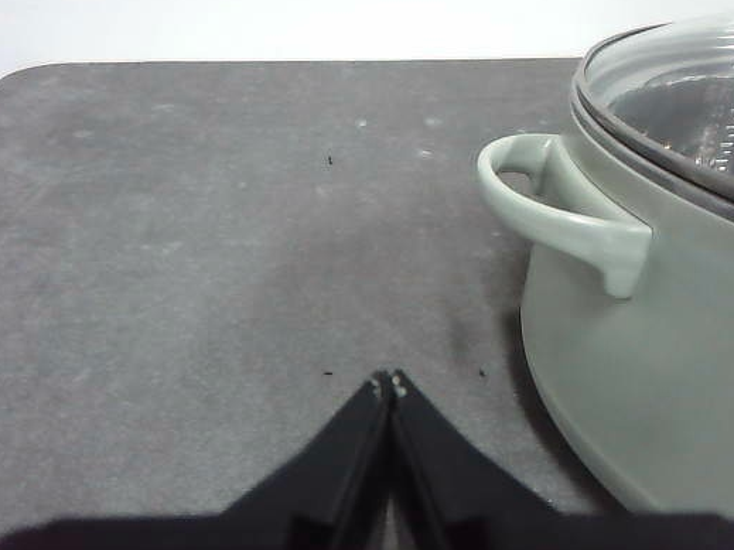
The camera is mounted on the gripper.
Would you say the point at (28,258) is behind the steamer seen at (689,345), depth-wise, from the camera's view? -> yep
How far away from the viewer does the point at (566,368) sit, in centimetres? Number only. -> 23.6
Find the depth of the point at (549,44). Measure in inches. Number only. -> 30.0
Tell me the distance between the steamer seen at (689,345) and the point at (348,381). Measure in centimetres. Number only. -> 16.6
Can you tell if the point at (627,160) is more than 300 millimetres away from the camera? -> nope
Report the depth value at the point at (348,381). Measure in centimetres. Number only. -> 30.8
